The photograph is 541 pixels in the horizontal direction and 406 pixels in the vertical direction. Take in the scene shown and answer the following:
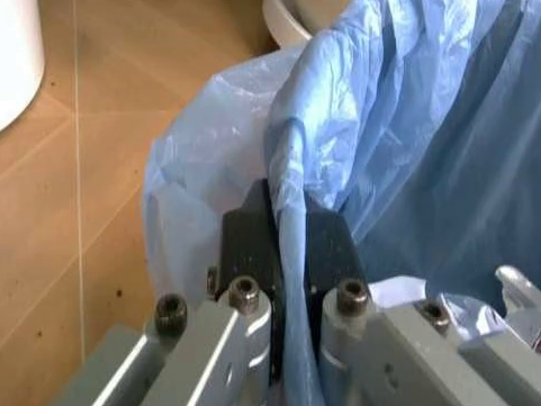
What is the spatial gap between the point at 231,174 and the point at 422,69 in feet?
0.284

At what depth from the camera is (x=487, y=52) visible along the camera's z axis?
0.564 feet

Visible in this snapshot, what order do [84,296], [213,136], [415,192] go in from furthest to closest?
[84,296] > [415,192] > [213,136]

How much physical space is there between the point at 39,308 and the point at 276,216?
1.292ft

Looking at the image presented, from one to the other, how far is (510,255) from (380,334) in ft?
0.626

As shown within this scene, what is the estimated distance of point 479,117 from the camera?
19.1cm

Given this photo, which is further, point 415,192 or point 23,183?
point 23,183

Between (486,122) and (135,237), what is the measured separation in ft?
1.330

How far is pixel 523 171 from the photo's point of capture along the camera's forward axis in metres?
0.200

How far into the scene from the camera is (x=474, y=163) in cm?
20.7

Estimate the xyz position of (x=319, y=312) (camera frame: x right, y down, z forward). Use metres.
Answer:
(0.012, 0.020, 0.091)

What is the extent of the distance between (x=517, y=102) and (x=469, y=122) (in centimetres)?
2.1

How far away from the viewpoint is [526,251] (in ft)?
0.711

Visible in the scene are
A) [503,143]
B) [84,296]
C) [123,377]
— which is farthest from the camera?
[84,296]

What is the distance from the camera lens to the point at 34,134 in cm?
50.4

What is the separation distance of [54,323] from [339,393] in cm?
39.6

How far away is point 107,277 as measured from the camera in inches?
16.94

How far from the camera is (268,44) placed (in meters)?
0.801

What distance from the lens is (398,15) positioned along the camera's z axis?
136 millimetres

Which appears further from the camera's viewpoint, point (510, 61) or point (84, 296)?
point (84, 296)

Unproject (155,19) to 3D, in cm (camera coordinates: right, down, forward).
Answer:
(-23.9, -28.6, 73.7)

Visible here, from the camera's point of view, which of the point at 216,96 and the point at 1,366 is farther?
the point at 1,366

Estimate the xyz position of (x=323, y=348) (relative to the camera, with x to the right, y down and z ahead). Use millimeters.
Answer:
(13, 26, 88)
